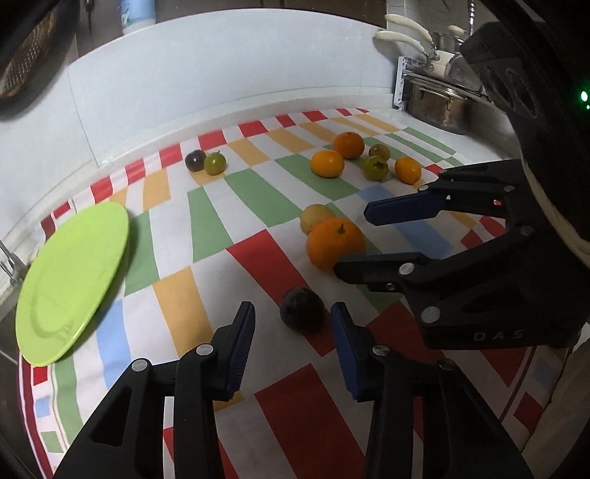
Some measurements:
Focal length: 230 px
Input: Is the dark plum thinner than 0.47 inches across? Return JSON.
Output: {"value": false}
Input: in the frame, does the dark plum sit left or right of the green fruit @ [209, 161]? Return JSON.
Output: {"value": "right"}
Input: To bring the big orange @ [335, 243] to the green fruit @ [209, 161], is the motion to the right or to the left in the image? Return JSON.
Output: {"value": "left"}
